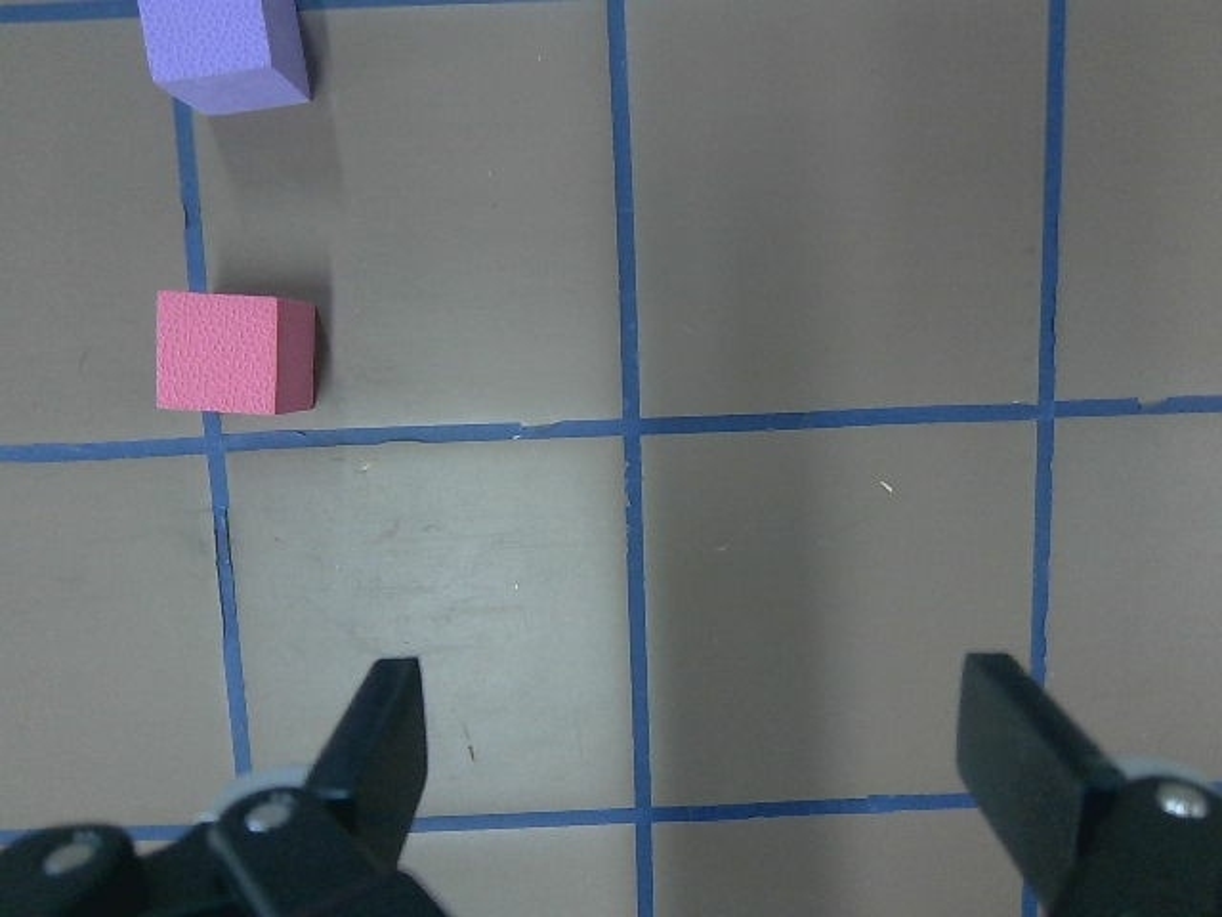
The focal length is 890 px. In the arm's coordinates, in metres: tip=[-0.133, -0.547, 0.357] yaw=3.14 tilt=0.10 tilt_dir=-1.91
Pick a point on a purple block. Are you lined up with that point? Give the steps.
Purple block: at (218, 48)
Going straight down, the gripper lands at: (639, 456)
Gap right in the image ≈ -0.200 m
Gap up in the image ≈ 0.207 m
Image right, in the arm's axes = (cos(yaw), sin(yaw)) = (cos(3.14), sin(3.14)) = (-1.000, 0.002)
Image up, in the arm's axes = (-sin(yaw), cos(yaw)) = (-0.002, -1.000)
Move = gap right · image right + gap up · image up = -0.200 · (-1.000, 0.002) + 0.207 · (-0.002, -1.000) = (0.200, -0.207) m
New position = tip + move = (-0.133, -0.547) + (0.200, -0.207) = (0.067, -0.754) m
Distance to move = √(0.200² + (-0.207)²) = 0.288 m
Lined up (within 0.02 m)? 0.288 ≥ 0.02, so no
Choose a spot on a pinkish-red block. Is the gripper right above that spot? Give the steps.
Pinkish-red block: at (235, 354)
Going straight down, the gripper lands at: (639, 456)
Gap right in the image ≈ -0.203 m
Gap up in the image ≈ 0.061 m
Image right, in the arm's axes = (cos(yaw), sin(yaw)) = (cos(3.14), sin(3.14)) = (-1.000, 0.002)
Image up, in the arm's axes = (-sin(yaw), cos(yaw)) = (-0.002, -1.000)
Move = gap right · image right + gap up · image up = -0.203 · (-1.000, 0.002) + 0.061 · (-0.002, -1.000) = (0.203, -0.061) m
New position = tip + move = (-0.133, -0.547) + (0.203, -0.061) = (0.070, -0.608) m
Distance to move = √(0.203² + (-0.061)²) = 0.212 m
Lined up (within 0.02 m)? 0.212 ≥ 0.02, so no
